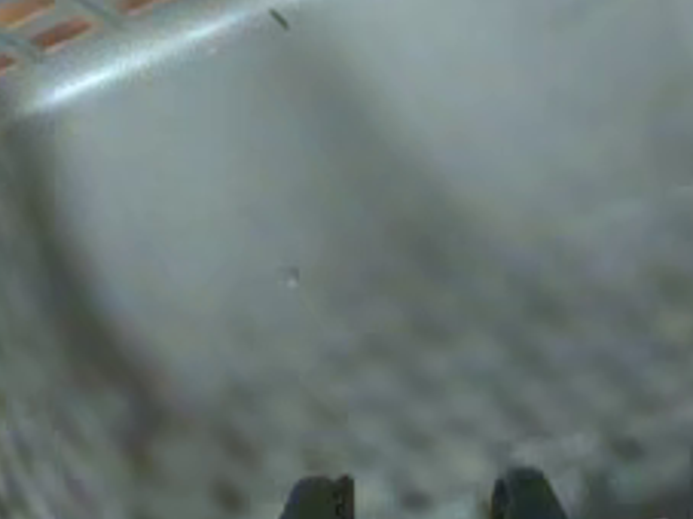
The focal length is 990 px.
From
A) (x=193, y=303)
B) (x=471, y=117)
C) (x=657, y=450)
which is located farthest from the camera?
(x=193, y=303)

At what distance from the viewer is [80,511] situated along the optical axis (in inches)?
15.67

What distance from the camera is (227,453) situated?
37.8cm

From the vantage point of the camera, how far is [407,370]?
0.356m

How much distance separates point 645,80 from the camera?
333 millimetres

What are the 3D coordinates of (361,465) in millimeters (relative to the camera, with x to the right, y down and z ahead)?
(7, 73, 359)

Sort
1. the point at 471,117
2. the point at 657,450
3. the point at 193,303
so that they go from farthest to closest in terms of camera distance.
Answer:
the point at 193,303, the point at 471,117, the point at 657,450

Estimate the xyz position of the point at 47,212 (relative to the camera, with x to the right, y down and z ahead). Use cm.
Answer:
(-12.0, -2.0, 41.4)

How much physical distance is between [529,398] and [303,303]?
90mm

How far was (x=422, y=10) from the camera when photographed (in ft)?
1.189

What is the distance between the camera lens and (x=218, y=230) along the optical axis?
38.7 cm

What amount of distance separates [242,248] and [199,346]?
4.0 centimetres

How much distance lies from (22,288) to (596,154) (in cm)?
23.5

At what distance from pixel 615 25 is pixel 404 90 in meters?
0.080

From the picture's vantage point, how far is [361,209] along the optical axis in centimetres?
36.7

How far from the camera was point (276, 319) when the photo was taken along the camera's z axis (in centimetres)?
37.6

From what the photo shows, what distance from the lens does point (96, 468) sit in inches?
15.64

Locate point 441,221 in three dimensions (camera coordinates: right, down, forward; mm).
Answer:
(35, -14, 355)

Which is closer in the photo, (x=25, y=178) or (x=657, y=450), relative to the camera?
(x=657, y=450)

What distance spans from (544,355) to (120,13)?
20.6 cm

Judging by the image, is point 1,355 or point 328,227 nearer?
point 328,227

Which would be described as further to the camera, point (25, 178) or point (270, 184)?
point (25, 178)

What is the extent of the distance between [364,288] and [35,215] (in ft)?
0.477
